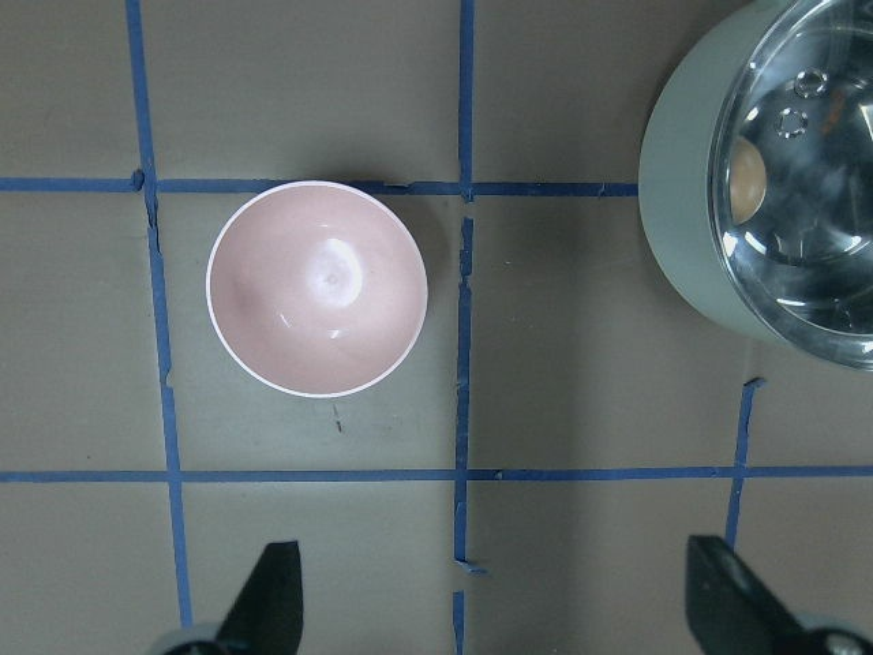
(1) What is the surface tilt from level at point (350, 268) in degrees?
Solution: 3
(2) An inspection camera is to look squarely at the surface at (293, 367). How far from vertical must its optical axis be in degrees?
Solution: 67
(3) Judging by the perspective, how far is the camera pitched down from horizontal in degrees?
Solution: 77
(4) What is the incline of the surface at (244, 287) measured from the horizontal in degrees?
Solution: 68
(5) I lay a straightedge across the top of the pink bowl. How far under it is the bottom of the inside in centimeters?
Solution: 5.9
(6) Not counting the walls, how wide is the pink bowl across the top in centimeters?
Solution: 14.1
